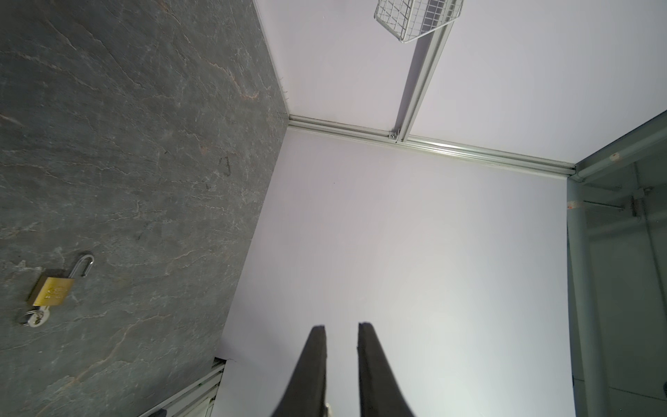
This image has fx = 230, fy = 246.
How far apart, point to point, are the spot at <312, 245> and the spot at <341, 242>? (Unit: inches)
3
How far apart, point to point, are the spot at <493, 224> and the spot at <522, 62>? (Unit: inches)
17
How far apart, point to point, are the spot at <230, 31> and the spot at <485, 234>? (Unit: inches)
32
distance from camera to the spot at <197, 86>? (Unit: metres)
0.37
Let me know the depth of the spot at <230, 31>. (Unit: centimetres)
42
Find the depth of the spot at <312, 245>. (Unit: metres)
0.72
